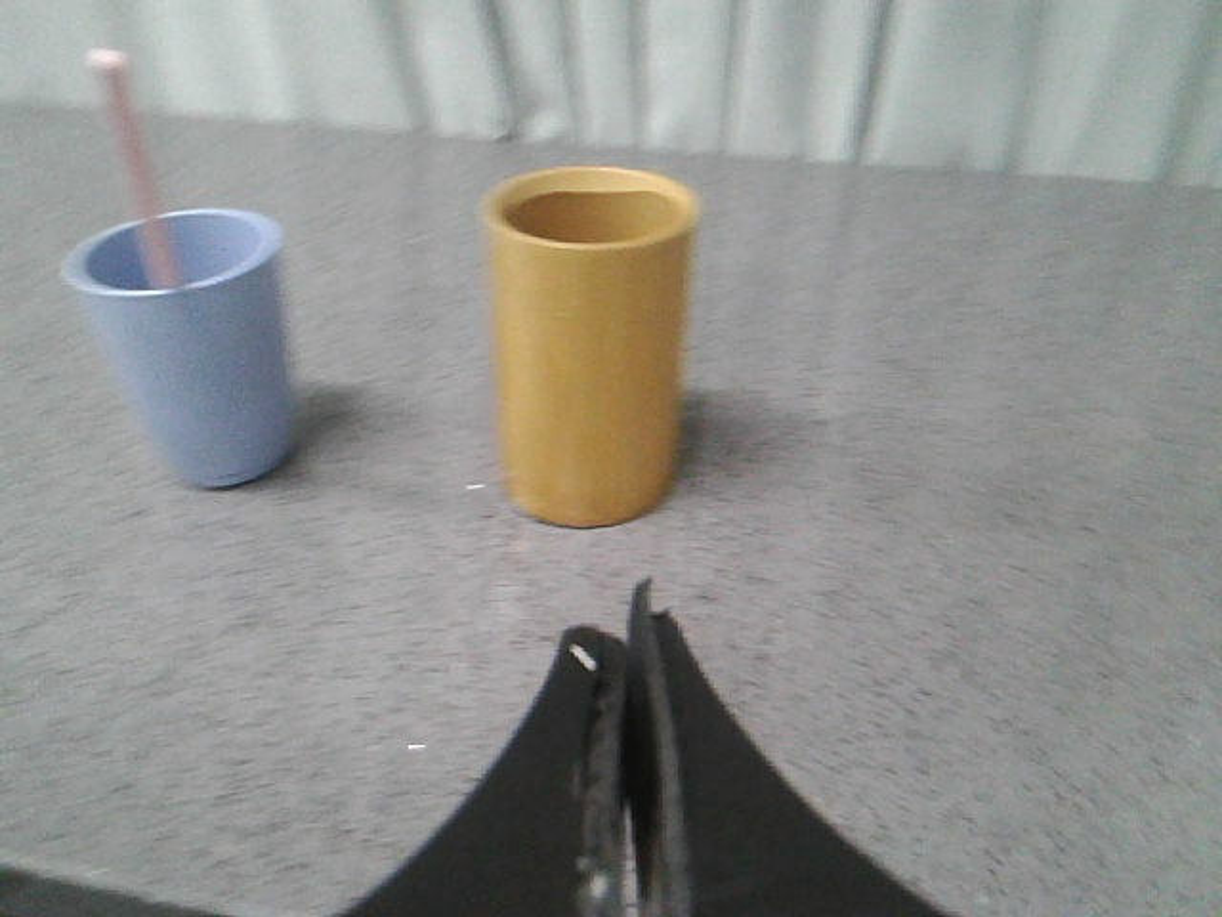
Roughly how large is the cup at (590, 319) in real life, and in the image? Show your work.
Physical size ≈ 15.0 cm
Edge pixels: (590, 167), (590, 526)
Size in pixels = 526 - 167 = 359 px
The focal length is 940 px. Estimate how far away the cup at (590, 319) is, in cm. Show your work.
Distance = focal length · physical size / size in pixels = 940 · 15.0 / 359 = 39.3 cm
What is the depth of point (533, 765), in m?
0.082
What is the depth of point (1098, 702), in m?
0.329
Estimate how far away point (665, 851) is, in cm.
7.1
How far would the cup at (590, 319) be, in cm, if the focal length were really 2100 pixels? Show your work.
Distance = focal length · physical size / size in pixels = 2100 · 15.0 / 359 = 87.7 cm
